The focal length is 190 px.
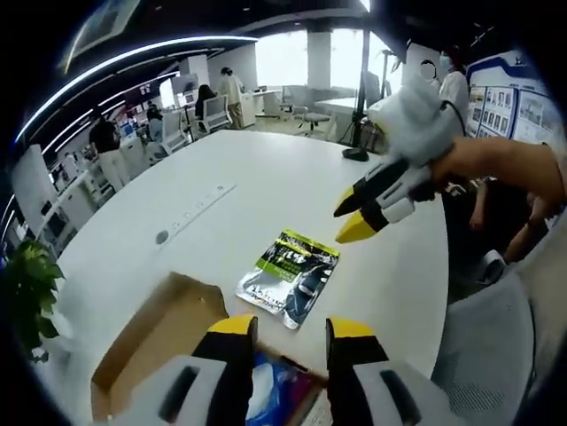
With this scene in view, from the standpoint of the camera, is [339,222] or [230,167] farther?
[230,167]

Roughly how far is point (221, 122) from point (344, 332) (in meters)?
3.140

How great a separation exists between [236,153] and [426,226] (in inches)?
26.91

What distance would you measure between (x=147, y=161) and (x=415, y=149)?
10.009ft

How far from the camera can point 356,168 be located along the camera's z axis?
0.553 metres

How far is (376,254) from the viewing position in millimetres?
325

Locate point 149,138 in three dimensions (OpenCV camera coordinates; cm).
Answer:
(-205.0, -134.6, 182.0)

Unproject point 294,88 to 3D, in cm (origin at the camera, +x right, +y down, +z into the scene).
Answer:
(4.1, -309.8, 315.0)

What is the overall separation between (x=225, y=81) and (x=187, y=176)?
2930 millimetres

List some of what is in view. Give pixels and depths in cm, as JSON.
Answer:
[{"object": "green-and-silver sachet pack", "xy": [291, 276], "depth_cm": 29.8}, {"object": "white table", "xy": [238, 190], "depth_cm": 47.7}, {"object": "open cardboard shoe box", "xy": [154, 343], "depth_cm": 19.2}]

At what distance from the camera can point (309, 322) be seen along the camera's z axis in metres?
0.246

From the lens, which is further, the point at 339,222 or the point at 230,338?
the point at 339,222

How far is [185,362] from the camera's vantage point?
5.2 cm

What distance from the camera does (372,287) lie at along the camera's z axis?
0.913 feet

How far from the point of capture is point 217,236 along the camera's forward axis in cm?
36.6

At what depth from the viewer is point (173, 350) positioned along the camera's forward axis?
0.196 metres

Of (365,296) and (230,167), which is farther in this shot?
(230,167)

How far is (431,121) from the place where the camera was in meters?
0.102
